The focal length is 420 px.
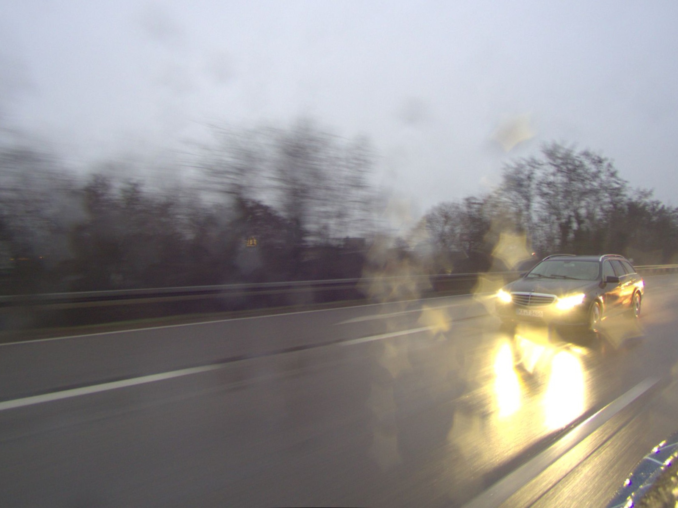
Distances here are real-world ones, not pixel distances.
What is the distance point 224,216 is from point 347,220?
5477 mm

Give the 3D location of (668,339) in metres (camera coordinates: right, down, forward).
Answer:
(5.70, 1.43, 7.58)

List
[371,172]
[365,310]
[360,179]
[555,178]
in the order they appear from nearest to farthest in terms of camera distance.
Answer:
[365,310] → [360,179] → [371,172] → [555,178]

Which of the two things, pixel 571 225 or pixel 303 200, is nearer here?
pixel 303 200

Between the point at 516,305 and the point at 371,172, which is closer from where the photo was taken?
the point at 516,305

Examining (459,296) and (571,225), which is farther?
(571,225)

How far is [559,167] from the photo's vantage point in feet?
102

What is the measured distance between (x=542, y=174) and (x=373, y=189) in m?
19.8

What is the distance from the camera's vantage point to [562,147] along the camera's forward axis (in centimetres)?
3118

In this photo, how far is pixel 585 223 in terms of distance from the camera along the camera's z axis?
39596 mm

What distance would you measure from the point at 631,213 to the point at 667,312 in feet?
101

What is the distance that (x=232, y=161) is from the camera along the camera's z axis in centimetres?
1351

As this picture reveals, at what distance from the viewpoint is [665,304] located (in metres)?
12.8

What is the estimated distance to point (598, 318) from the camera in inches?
331

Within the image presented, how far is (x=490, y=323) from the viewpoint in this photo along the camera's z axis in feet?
30.2

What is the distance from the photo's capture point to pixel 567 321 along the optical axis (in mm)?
8186

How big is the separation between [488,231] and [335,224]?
15.9 meters

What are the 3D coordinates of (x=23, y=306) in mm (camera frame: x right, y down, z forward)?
(-5647, 911, 7292)

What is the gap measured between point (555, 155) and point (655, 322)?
24.3 metres

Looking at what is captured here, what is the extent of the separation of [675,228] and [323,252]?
50852 millimetres

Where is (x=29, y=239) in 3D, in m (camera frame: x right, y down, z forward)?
(-8.71, -0.38, 11.45)

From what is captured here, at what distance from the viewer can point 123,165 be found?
40.4 ft

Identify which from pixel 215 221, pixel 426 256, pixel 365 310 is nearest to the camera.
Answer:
pixel 365 310
